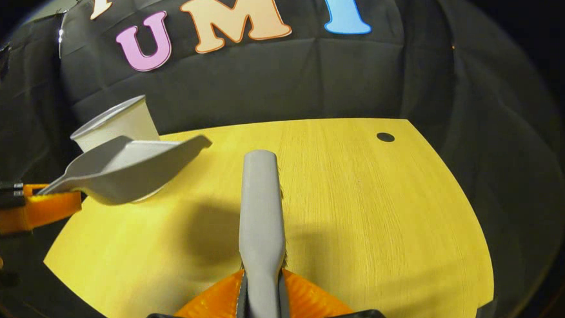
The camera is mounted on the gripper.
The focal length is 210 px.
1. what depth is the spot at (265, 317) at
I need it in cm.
7.5 centimeters
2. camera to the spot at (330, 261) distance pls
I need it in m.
0.284 meters
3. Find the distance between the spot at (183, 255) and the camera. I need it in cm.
31.1 centimeters
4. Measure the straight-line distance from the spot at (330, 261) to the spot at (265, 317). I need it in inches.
9.6 inches
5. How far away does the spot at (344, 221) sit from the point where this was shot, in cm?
35.1 centimeters
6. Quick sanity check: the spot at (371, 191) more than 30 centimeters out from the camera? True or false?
true
